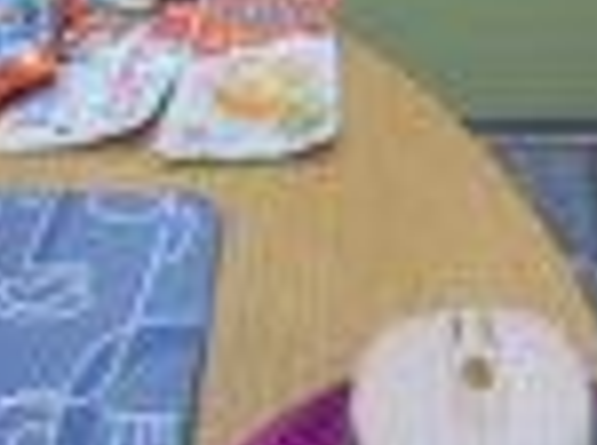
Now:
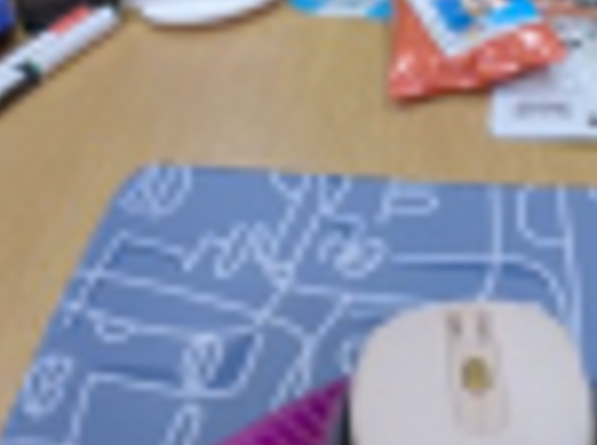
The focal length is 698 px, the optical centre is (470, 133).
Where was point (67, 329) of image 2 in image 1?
out of view
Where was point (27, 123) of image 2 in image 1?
out of view
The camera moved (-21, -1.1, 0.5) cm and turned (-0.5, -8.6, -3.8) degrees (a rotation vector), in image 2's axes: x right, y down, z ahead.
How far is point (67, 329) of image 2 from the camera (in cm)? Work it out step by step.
Same point in image 1: out of view, so can't triangulate
Depth by eye: about 21.8 cm
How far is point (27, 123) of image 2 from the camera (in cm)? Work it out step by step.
Same point in image 1: out of view, so can't triangulate
Depth by eye: about 31.7 cm
